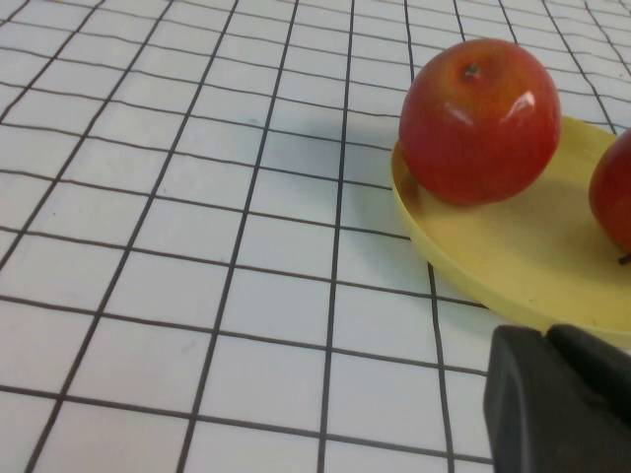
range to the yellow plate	0.308m.
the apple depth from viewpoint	0.279m.
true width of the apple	0.077m.
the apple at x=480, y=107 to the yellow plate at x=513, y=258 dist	0.081m.
